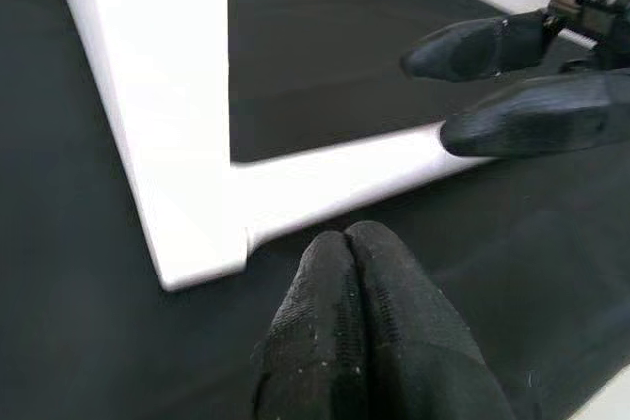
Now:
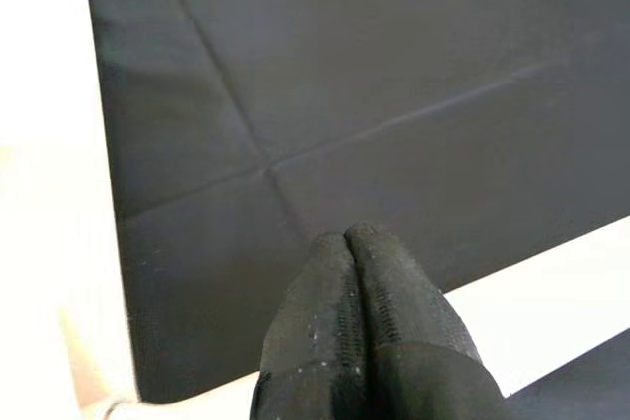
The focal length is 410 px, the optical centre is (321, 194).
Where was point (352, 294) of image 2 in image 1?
on the gripper
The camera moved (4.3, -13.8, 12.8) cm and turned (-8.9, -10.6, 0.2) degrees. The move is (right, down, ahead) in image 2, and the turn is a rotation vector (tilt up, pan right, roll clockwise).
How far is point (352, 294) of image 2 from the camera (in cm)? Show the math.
In image 1: it moves with the camera, so can't triangulate
Estimated depth ~ 7.0 cm
